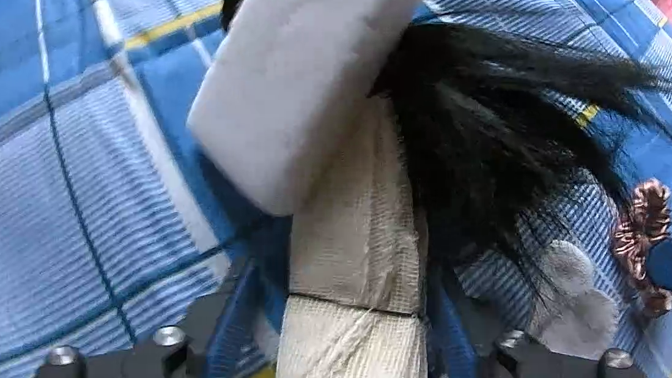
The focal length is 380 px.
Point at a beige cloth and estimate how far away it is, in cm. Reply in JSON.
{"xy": [351, 374], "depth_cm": 8.0}
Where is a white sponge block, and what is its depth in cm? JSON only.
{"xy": [320, 20], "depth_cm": 10.2}
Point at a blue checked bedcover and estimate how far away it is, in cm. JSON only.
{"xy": [59, 205], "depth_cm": 11.6}
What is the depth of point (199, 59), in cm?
16.0
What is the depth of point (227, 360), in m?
0.080
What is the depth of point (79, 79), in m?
0.142
